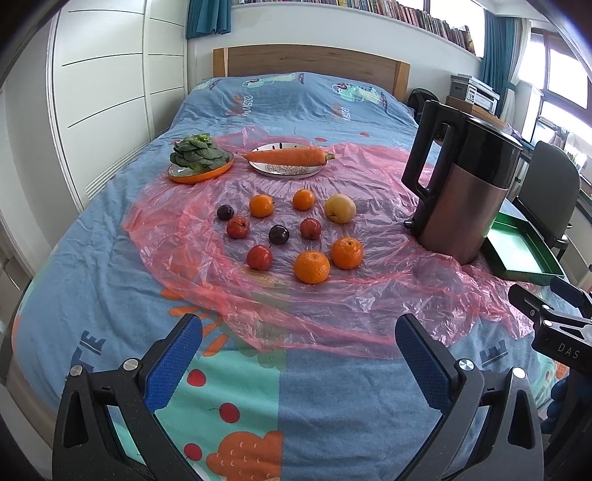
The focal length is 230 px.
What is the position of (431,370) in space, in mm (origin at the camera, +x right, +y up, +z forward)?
(52, -47, 67)

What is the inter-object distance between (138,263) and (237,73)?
1768 millimetres

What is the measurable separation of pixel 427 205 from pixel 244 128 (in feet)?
1.850

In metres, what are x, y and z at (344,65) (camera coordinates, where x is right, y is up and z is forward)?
(0.367, 1.411, 1.293)

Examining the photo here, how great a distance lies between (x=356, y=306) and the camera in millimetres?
256

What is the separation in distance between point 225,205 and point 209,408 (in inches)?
11.79

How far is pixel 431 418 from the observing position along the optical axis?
0.155 m

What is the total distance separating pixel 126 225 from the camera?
1.105 ft

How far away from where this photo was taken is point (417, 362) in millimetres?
80

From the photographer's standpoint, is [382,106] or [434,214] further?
[382,106]

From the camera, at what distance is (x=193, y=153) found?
1.479 ft

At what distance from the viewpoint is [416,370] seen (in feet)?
0.264

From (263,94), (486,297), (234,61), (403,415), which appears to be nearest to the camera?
(403,415)

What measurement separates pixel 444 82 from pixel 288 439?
7.899 feet

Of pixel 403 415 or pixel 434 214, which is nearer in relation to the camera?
pixel 403 415

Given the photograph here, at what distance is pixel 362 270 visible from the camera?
0.305 meters

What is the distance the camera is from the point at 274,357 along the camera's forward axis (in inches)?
8.28

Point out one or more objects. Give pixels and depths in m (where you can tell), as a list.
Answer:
- yellow pear (340, 208): 0.359 m
- bed (93, 259)
- red apple (259, 257): 0.290 m
- dark plum (278, 234): 0.326 m
- mandarin (312, 267): 0.278 m
- carrot (289, 154): 0.491 m
